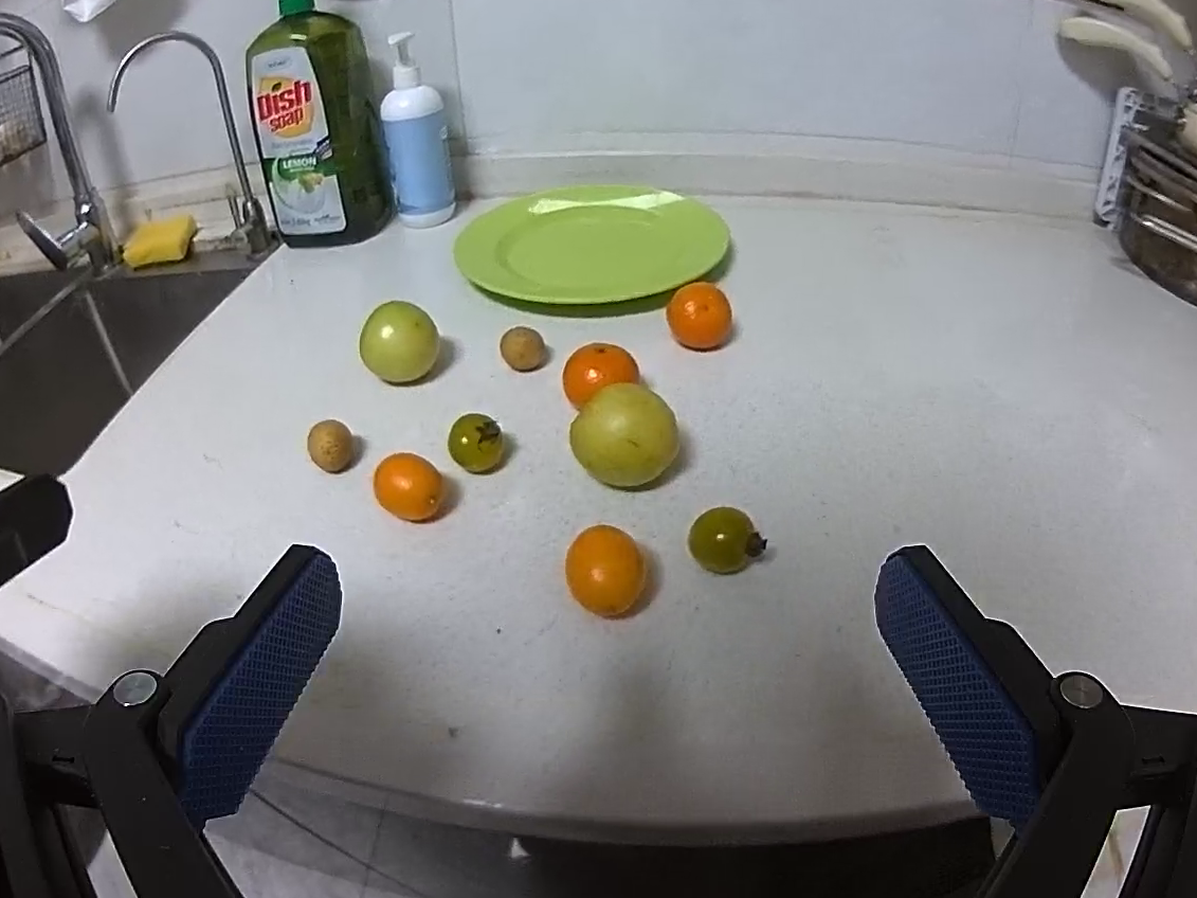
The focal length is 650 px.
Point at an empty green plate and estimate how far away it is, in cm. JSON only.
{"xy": [593, 258], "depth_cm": 51.9}
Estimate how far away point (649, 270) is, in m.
0.49
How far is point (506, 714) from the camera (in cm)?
21.7
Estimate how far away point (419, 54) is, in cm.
59.4
